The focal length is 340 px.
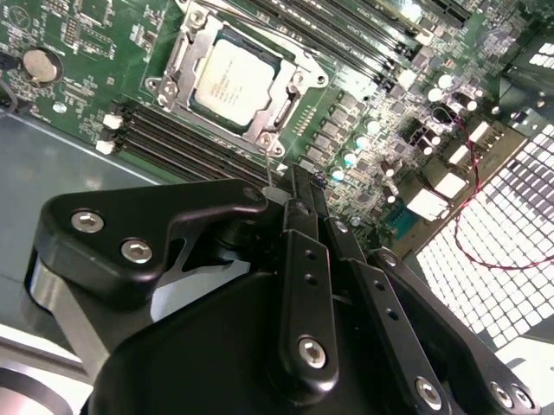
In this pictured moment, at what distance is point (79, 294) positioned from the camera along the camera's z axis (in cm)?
6.8

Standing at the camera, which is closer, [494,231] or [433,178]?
[494,231]

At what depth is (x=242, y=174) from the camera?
0.828 ft

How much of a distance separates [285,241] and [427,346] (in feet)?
0.161

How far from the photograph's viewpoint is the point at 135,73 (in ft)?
0.720

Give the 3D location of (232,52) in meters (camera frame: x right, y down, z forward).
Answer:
(-0.026, -0.091, 0.203)

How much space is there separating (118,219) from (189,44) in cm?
16.3

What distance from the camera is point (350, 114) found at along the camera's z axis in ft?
0.744

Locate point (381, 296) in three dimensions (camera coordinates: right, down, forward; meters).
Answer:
(0.027, 0.024, 0.088)

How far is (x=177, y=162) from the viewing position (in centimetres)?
24.9

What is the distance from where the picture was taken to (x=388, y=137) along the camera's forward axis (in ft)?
0.771

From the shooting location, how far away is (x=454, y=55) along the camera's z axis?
0.675ft

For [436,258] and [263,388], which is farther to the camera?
[436,258]

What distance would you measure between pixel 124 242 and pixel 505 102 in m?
0.246

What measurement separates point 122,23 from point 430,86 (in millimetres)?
193

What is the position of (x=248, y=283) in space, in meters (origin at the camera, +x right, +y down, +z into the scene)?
(-0.007, 0.019, 0.084)

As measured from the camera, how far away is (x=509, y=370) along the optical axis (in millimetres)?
86

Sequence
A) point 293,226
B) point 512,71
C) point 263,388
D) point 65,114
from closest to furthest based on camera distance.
1. point 263,388
2. point 293,226
3. point 512,71
4. point 65,114

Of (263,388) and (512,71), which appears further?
(512,71)

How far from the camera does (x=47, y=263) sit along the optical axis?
69mm

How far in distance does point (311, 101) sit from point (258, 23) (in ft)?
0.191

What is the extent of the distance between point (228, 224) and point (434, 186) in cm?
16.9

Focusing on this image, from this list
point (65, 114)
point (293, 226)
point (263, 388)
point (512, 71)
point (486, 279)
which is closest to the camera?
point (263, 388)
